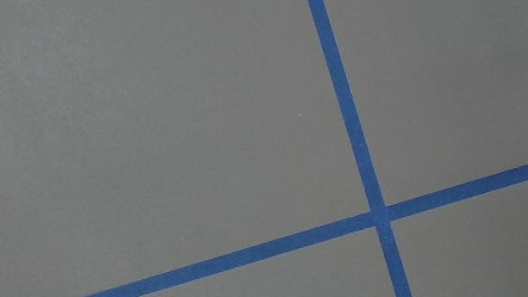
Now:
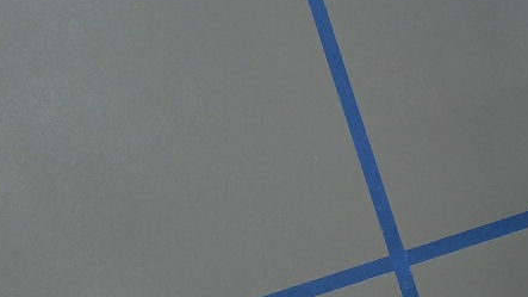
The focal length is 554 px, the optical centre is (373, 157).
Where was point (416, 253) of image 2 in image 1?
[397, 209]
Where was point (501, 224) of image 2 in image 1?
[480, 183]
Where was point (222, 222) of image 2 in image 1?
[207, 175]
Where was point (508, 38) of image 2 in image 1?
[492, 0]
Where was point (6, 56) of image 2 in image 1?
out of view
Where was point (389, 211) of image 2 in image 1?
[371, 168]
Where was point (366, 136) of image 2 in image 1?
[350, 94]
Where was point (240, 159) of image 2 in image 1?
[225, 114]
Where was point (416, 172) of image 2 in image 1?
[398, 130]
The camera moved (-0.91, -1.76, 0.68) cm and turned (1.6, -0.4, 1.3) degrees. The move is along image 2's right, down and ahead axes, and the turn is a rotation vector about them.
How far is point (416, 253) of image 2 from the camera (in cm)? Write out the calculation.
Same point in image 1: (397, 209)
Lens distortion: small
Corrected for the turn = (397, 209) rotated by (-1.6, 0.4, -1.3) degrees = (402, 224)
Shift in y = 224 - 253 = -29 px
Pixels from centre = 224 - 157 = 67 px
Depth = (focal length * move down - pixels from centre * move ahead) / shift = (554 * (-1.76) - 67 * 0.68) / (-29) = (-975.04 - 45.56) / (-29) = -1020.6 / (-29) = 35.2 cm
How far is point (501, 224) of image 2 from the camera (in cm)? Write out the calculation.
Same point in image 1: (480, 183)
Lens distortion: small
Corrected for the turn = (480, 183) rotated by (-1.6, 0.4, -1.3) degrees = (485, 196)
Shift in y = 196 - 224 = -28 px
Pixels from centre = 196 - 157 = 39 px
Depth = (focal length * move down - pixels from centre * move ahead) / shift = (554 * (-1.76) - 39 * 0.68) / (-28) = (-975.04 - 26.52) / (-28) = -1001.56 / (-28) = 35.8 cm
